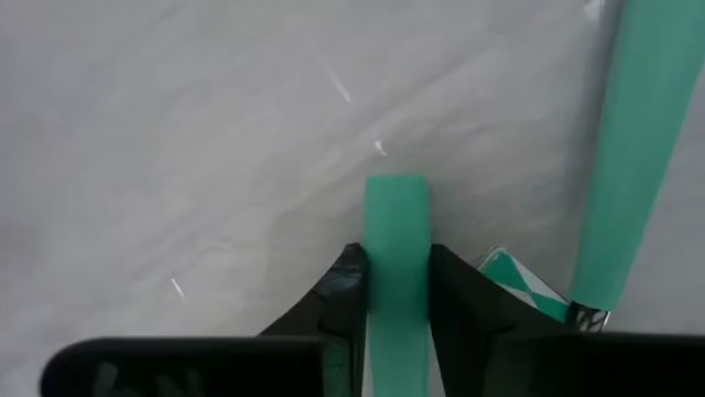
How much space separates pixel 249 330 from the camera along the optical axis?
10.9cm

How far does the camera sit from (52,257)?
110 mm

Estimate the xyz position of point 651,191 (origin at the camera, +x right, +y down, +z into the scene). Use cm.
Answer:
(7.2, -0.3, 8.6)

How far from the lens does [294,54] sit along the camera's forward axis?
0.095 m

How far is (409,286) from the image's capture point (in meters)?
0.091

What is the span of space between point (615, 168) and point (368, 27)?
0.072 metres

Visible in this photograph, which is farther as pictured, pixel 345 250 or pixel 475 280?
pixel 345 250

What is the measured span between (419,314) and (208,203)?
6.6 centimetres

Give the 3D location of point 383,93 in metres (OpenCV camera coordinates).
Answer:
(0.008, -0.029, 0.097)

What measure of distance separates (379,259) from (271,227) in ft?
0.111

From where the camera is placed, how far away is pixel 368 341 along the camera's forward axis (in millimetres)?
94

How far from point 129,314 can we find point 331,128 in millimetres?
85

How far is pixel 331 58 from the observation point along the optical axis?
0.312 ft

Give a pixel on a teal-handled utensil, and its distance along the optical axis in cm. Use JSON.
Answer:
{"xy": [398, 265], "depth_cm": 9.0}

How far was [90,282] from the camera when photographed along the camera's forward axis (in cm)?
11.0

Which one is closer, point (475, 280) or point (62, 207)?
point (475, 280)

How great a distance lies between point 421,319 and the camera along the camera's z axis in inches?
3.58
